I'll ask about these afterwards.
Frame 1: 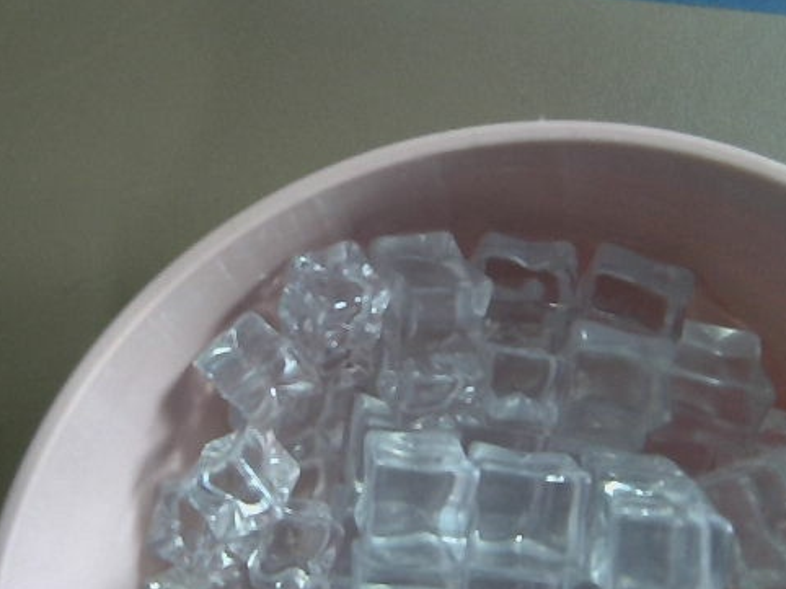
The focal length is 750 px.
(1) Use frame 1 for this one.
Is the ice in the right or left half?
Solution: Right.
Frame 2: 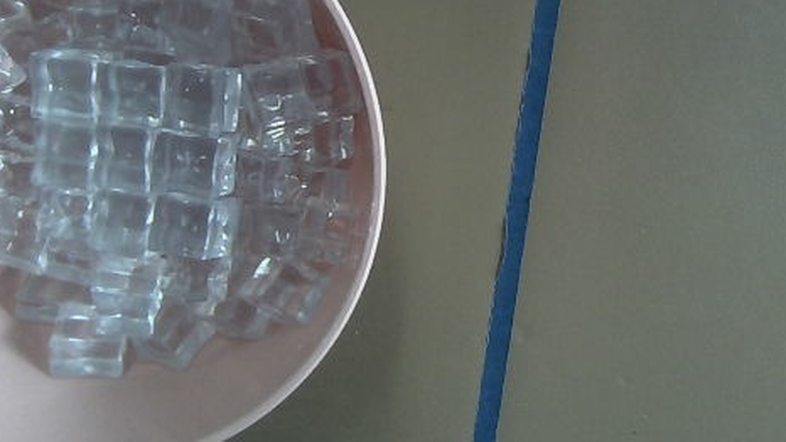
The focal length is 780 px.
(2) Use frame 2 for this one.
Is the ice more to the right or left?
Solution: Left.
